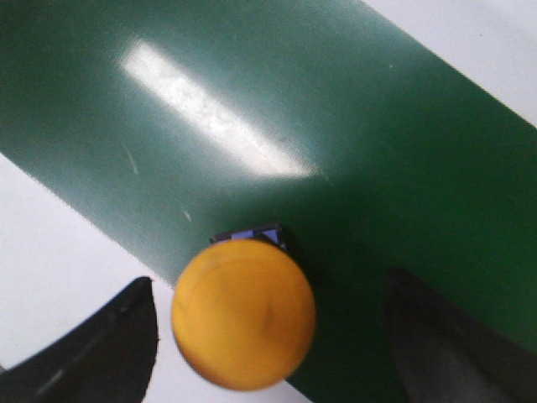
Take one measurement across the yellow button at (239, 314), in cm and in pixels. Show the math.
True size ≈ 3.5 cm
Opposite edges: (172, 314), (315, 314)
Size in pixels = 315 - 172 = 143 px
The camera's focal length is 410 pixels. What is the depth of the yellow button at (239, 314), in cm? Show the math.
Depth = focal length * true size / size in pixels = 410 * 3.5 / 143 = 10.0 cm
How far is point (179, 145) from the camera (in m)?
0.183
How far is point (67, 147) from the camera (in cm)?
18.6
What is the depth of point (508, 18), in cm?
24.5
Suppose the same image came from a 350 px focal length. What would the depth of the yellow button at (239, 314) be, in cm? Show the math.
Depth = focal length * true size / size in pixels = 350 * 3.5 / 143 = 8.6 cm
